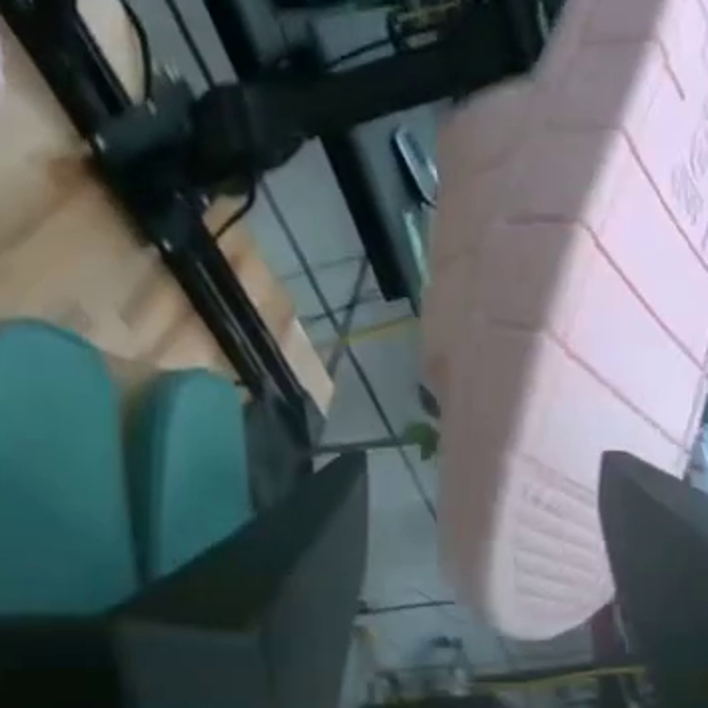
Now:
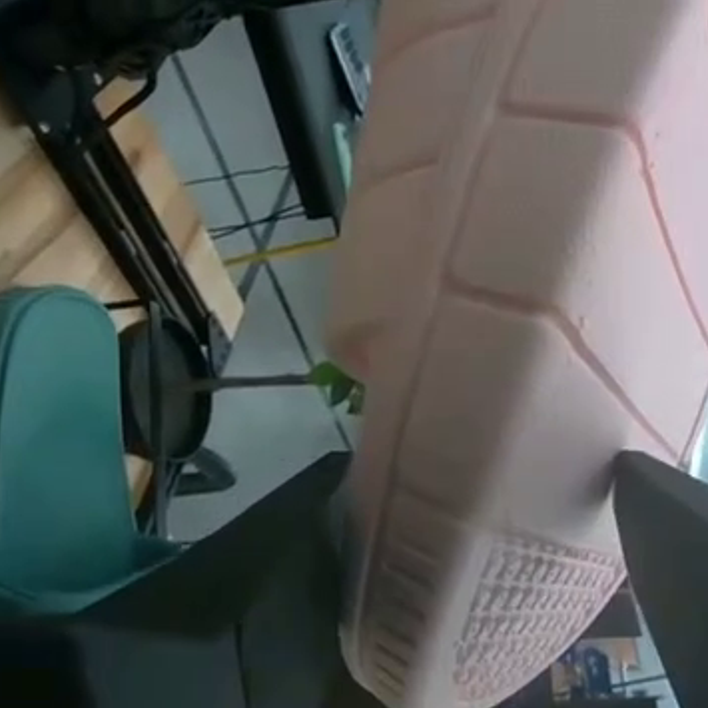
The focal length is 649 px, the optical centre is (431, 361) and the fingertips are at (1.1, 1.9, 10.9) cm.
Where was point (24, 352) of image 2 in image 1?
[178, 419]
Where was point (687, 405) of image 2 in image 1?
[682, 403]
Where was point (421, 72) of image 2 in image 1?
[470, 198]
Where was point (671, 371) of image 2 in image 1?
[655, 372]
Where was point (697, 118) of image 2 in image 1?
[637, 209]
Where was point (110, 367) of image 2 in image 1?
[238, 433]
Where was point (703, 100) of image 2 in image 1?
[639, 197]
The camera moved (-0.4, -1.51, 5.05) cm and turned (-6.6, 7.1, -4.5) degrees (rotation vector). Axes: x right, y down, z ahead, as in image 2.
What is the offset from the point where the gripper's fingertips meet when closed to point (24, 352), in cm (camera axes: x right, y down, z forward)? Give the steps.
In image 1: (178, 419)
Lens distortion: small
With the camera's turn undone = (178, 419) rotated by (6.6, -7.1, 4.5) degrees = (80, 321)
Parallax in x = 80 - 24 = 56 px
Pixels from centre = 80 - 431 = -351 px
Depth = (focal length · move right - pixels from centre · move ahead) / parallax = (649 · (-0.4) - (-351) · 5.05) / 56 = (-259.6 - (-1772.55)) / 56 = 1512.95 / 56 = 27.0 cm
Right of the camera ≈ -17.1 cm
Down from the camera ≈ -0.4 cm
From the fingertips = (right, down, depth) - fingertips = (-17.1, -0.4, 27.0) - (1.1, 1.9, 10.9) = (-18.2, -2.3, 16.1) cm
Between the fingers? no
